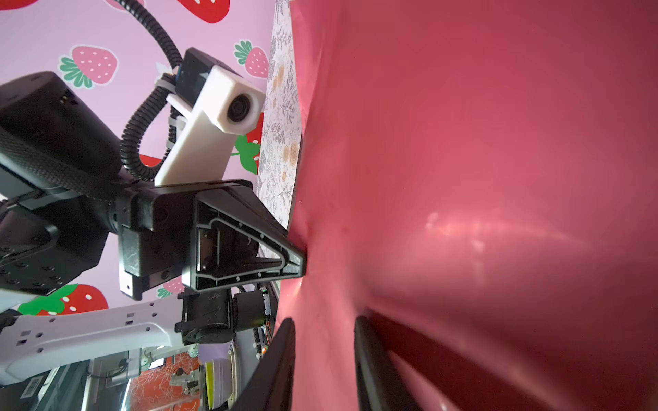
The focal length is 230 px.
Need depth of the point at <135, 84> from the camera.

The camera is 506 millimeters from the point at <135, 84>.

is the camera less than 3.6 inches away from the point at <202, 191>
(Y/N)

N.

